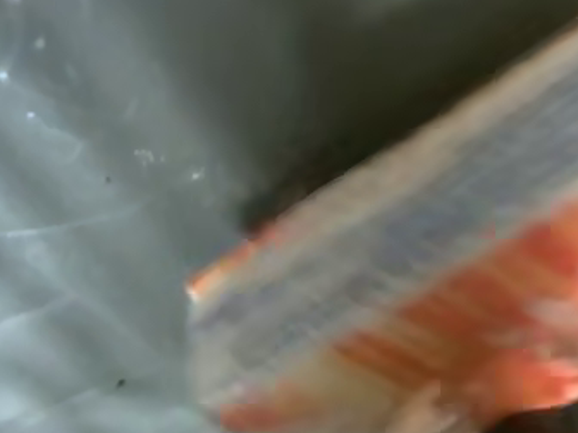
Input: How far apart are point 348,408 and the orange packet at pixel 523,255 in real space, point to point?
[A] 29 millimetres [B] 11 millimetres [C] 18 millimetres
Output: [A]
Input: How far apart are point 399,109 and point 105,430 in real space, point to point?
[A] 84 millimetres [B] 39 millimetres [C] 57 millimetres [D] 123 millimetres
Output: [A]
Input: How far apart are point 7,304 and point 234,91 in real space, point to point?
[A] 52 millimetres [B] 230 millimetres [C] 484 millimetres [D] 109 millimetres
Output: [A]
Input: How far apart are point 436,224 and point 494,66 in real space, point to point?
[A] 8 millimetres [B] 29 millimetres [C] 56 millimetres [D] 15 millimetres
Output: [B]
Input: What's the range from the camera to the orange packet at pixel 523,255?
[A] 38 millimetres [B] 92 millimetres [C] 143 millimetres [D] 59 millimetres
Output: [D]
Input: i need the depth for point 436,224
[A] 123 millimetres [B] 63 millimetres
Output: [B]
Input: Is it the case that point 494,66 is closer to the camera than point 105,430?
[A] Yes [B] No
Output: [A]
